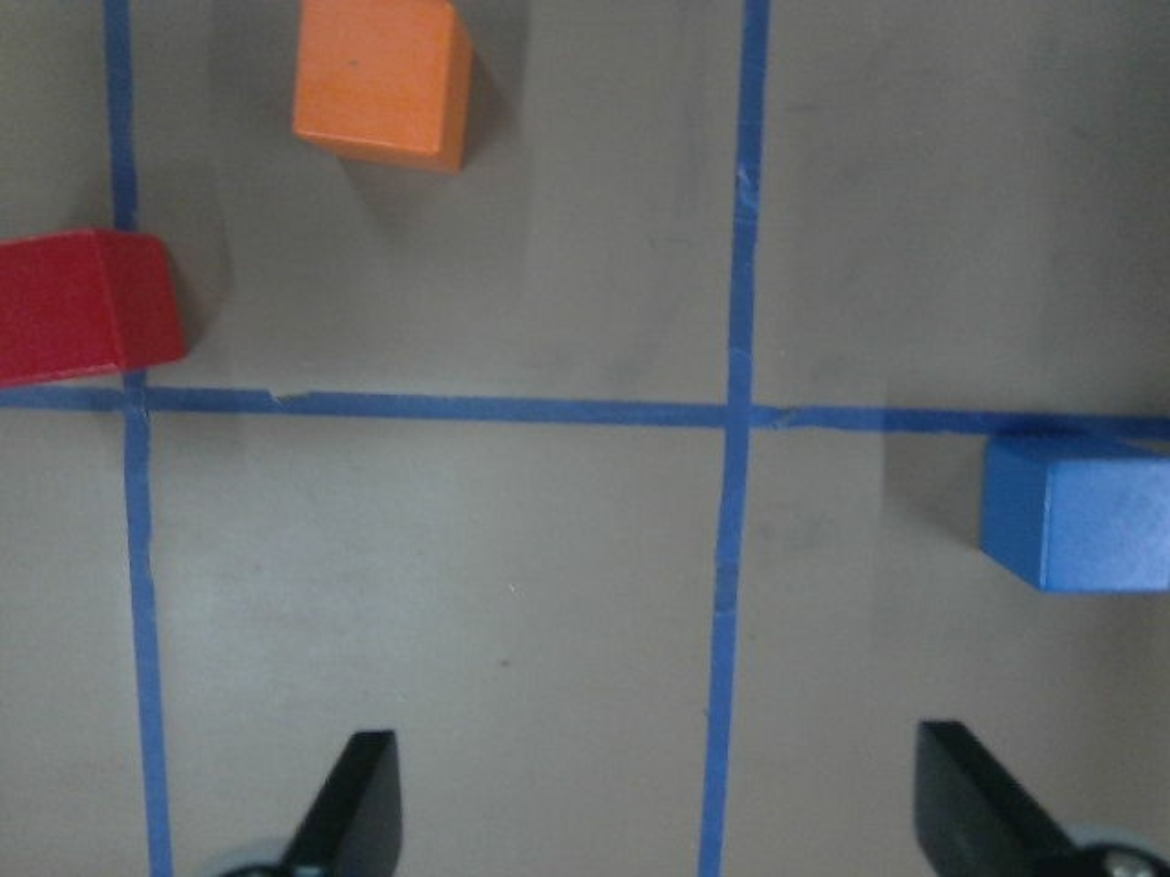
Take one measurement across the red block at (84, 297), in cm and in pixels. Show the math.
Physical size ~ 4.8 cm
Edge pixels: (76, 233), (94, 374)
Apparent size = sqrt((94 - 76)**2 + (374 - 233)**2) = 142 px
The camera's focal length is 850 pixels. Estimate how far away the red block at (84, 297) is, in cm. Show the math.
Distance from the camera = focal length * physical size / apparent size = 850 * 4.8 / 142 = 28.7 cm
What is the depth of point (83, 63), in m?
0.32
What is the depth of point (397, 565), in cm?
35.8
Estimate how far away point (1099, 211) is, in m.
0.33
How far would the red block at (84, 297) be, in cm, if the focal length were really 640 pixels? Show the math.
Distance from the camera = focal length * physical size / apparent size = 640 * 4.8 / 142 = 21.6 cm
